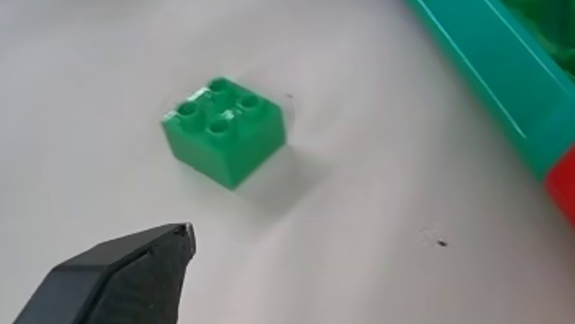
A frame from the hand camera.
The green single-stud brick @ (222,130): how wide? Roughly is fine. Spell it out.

thirty-seven millimetres

